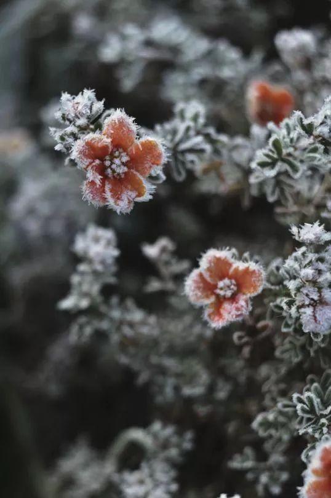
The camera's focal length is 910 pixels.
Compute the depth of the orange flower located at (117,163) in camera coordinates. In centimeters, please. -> approx. 24.1 cm
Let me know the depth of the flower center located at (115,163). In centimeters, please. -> approx. 24.1 cm
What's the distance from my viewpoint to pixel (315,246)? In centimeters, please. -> approx. 24.7 cm
